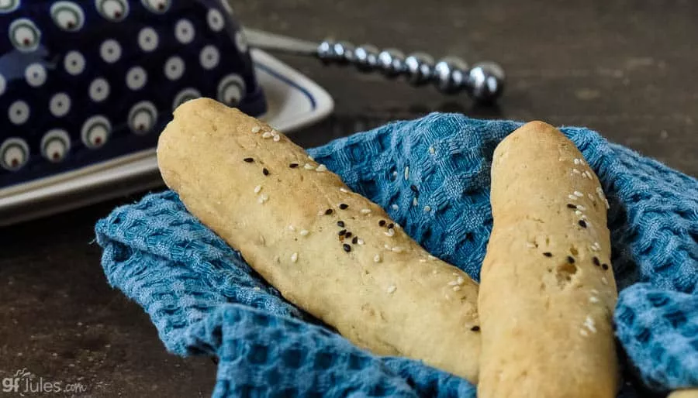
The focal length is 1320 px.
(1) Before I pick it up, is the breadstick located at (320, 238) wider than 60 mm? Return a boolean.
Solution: False
